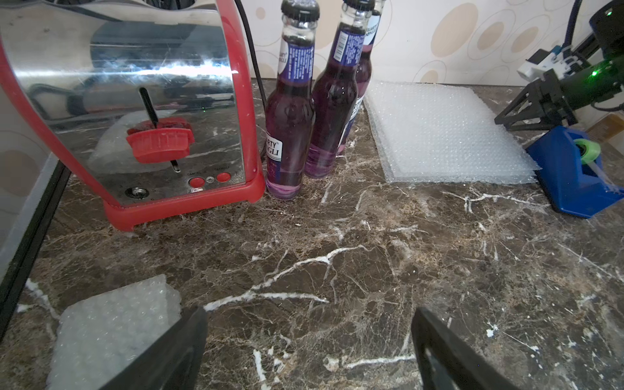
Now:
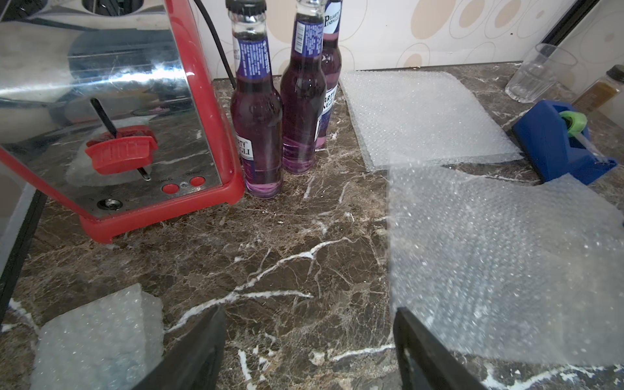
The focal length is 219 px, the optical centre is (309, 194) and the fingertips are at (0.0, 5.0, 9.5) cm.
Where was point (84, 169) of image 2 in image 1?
[121, 156]
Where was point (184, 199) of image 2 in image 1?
[208, 193]
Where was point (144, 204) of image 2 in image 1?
[165, 195]
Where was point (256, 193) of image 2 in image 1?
[275, 194]
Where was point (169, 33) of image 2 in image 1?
[220, 31]
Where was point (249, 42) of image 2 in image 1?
[298, 47]
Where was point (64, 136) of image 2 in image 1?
[108, 121]
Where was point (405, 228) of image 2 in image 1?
[420, 241]
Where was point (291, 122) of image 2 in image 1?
[316, 127]
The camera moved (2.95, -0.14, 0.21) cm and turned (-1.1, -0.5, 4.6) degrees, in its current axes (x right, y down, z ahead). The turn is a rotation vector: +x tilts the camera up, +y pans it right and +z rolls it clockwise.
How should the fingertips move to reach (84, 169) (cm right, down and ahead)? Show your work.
In image 1: (121, 156)
Lens distortion: small
Without the rotation = (121, 156) rotated by (1.1, 0.5, -4.6) degrees = (121, 167)
Parallax in x = 121 − 84 = 37 px
Pixels from centre = 121 − 309 = -188 px
Depth = (focal length × move right − pixels from centre × move ahead) / parallax = (219 × 2.95 − (-188) × 0.21) / 37 = (646.05 − (-39.48)) / 37 = 685.53 / 37 = 18.5 cm
Right of the camera = (x − centre x) × depth / focal length = (84 − 309) × 18.5 / 219 = -19.0 cm
Down from the camera = (y − centre y) × depth / focal length = (169 − 194) × 18.5 / 219 = -2.1 cm
From the fingertips = (right, down, depth) − fingertips = (-19.0, -2.1, 18.5) − (0.0, 5.0, 9.5) = (-19.0, -7.1, 9.0) cm
If I closed now, would that point be between the fingertips? no
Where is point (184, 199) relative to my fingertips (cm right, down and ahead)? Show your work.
In image 1: (208, 193)
Lens distortion: small
Without the rotation = (208, 193) rotated by (1.1, 0.5, -4.6) degrees = (210, 197)
Parallax in x = 210 − 184 = 26 px
Pixels from centre = 210 − 309 = -99 px
Depth = (focal length × move right − pixels from centre × move ahead) / parallax = (219 × 2.95 − (-99) × 0.21) / 26 = (646.05 − (-20.79)) / 26 = 666.84 / 26 = 25.6 cm
Right of the camera = (x − centre x) × depth / focal length = (184 − 309) × 25.6 / 219 = -14.6 cm
Down from the camera = (y − centre y) × depth / focal length = (199 − 194) × 25.6 / 219 = 0.6 cm
From the fingertips = (right, down, depth) − fingertips = (-14.6, 0.6, 25.6) − (0.0, 5.0, 9.5) = (-14.6, -4.4, 16.1) cm
If I closed now, would that point be between the fingertips? no
